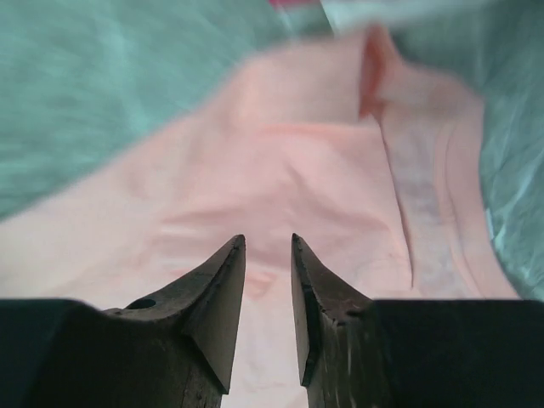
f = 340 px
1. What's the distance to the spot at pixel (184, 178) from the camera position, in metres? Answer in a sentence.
The distance between the lens and the spot at pixel (184, 178) is 0.246 metres.
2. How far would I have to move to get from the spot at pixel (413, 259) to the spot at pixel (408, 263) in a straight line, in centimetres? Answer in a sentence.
Measured point to point, the spot at pixel (413, 259) and the spot at pixel (408, 263) are 0.4 centimetres apart.
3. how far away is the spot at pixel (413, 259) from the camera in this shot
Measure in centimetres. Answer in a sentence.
Seen from the camera, the spot at pixel (413, 259) lies at a depth of 24.1 centimetres.
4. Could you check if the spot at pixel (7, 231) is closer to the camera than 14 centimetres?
No.
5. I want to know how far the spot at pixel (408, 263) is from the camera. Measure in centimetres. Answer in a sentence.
The spot at pixel (408, 263) has a depth from the camera of 24.3 centimetres.
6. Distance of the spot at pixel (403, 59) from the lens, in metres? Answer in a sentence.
The distance between the lens and the spot at pixel (403, 59) is 0.193 metres.
